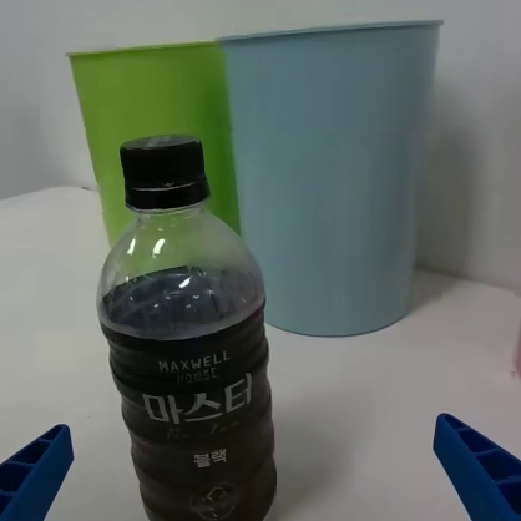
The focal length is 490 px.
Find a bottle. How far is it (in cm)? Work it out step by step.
Position in the image: (181, 314)
Endpoints: (110, 347), (264, 336)
Span in pixels = √((264 − 110)² + (347 − 336)²) = 154 px
Physical span ≈ 6.0 cm
Depth = focal length × physical span ÷ span in pixels = 490 × 6.0 ÷ 154 = 19.1 cm
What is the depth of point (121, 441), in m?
0.300
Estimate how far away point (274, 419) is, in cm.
31.0
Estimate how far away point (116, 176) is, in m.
0.470
